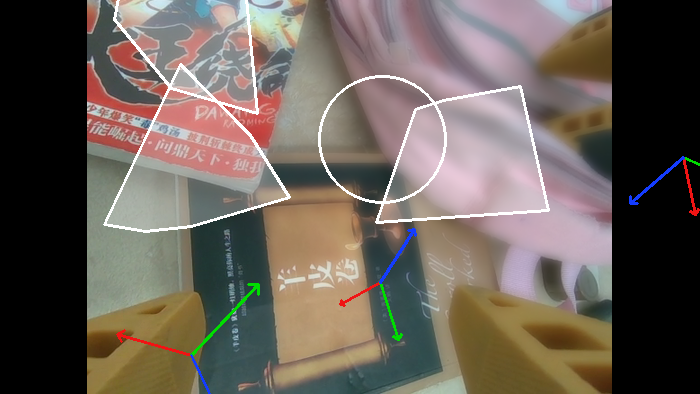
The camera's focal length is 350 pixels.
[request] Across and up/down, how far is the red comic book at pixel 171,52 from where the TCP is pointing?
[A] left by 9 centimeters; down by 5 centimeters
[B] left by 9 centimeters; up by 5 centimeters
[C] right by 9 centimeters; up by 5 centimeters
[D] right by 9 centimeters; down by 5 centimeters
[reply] B
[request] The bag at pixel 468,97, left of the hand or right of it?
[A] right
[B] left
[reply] A
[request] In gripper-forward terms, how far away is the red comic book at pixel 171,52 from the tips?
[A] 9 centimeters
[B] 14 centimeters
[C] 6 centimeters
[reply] B
